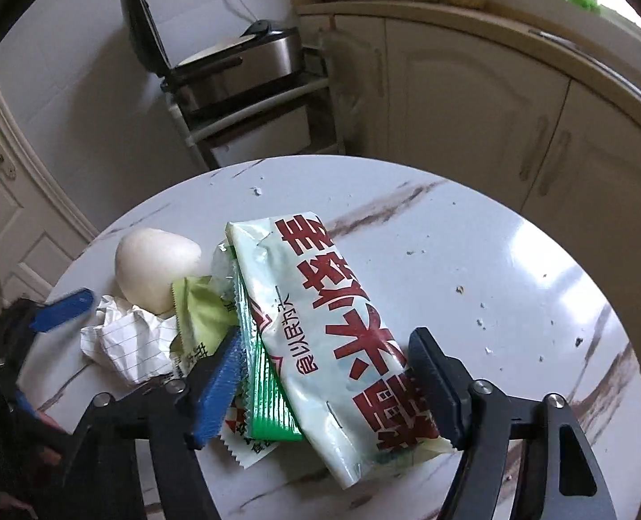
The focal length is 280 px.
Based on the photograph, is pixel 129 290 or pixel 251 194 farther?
pixel 251 194

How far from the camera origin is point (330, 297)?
109mm

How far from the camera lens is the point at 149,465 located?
9.3 cm

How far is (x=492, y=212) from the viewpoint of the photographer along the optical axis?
144 millimetres

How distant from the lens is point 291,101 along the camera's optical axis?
63.2 cm

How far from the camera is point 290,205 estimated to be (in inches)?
6.75

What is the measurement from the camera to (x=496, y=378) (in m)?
0.096

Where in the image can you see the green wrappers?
(265, 389)

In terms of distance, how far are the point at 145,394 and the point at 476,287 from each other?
0.148 metres

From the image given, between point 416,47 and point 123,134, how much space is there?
2.781 ft

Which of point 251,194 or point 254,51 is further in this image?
point 254,51

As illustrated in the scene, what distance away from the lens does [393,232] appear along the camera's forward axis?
148 millimetres

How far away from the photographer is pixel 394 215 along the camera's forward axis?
0.504ft

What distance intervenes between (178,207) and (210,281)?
104mm

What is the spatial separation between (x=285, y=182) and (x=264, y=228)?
0.070 m

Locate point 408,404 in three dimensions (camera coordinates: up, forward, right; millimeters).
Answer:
(-52, 85, 31)

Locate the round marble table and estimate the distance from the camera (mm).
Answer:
[486,242], 134 mm

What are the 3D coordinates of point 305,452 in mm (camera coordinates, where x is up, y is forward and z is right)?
(-80, 94, -7)

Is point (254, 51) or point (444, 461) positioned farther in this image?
point (254, 51)
